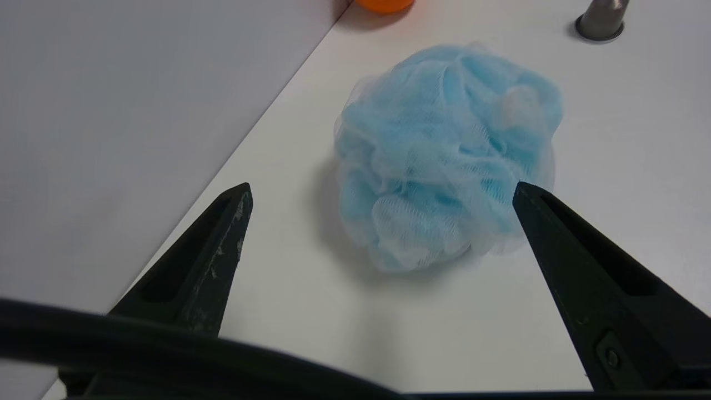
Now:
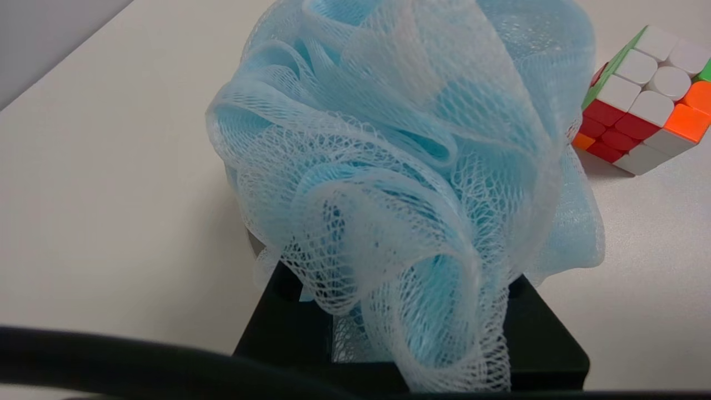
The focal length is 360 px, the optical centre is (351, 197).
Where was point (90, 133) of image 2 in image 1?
out of view
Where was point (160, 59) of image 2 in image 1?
out of view
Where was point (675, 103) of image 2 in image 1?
out of view
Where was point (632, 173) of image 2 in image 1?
out of view
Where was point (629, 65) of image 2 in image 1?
out of view
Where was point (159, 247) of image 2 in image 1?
out of view
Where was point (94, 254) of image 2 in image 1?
out of view
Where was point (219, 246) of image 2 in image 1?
out of view
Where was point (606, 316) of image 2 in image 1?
out of view
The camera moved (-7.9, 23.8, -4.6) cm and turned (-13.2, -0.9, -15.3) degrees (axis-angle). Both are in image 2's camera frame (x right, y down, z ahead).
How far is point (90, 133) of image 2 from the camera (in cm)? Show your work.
Match in image 1: out of view, so can't triangulate
Estimated depth ≈ 32.5 cm
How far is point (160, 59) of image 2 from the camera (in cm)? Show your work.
Match in image 1: out of view, so can't triangulate
Estimated depth ≈ 33.2 cm
